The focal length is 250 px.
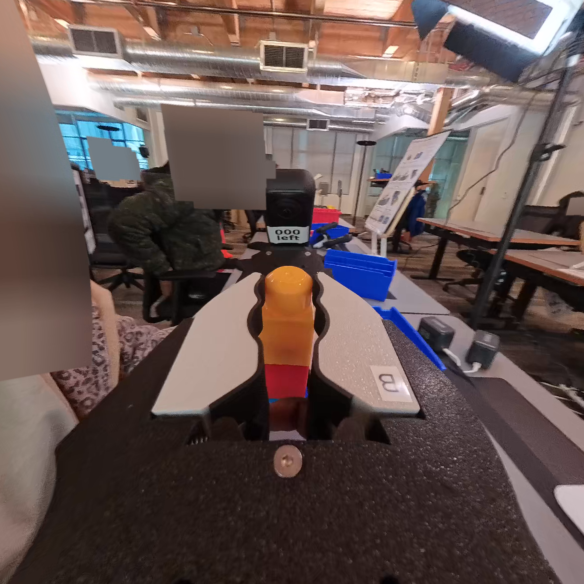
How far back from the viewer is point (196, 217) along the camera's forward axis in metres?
1.094

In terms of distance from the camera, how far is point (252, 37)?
4095mm

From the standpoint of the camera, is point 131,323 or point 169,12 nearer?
point 131,323

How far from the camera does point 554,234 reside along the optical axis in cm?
238.6

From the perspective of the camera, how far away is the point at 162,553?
0.128 ft

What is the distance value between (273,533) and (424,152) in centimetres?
131.2

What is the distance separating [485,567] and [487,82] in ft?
19.599

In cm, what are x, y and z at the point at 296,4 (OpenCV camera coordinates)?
(6.4, -416.6, 355.3)

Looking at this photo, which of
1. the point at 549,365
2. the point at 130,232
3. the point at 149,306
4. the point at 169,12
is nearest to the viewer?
the point at 130,232

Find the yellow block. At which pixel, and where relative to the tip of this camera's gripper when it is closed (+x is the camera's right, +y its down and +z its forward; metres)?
(286, 335), offset (-0.001, 0.033, -0.004)

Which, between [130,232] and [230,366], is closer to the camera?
[230,366]

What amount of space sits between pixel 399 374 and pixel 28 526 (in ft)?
1.097

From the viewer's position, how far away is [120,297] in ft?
7.400

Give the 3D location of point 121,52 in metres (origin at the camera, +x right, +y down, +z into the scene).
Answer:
(-2.501, -3.515, 3.595)

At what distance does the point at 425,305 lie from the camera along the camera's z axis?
83.8 cm

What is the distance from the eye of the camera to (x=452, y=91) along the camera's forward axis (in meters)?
4.323

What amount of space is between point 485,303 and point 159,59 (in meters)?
5.351

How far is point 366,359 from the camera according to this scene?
7.8 cm
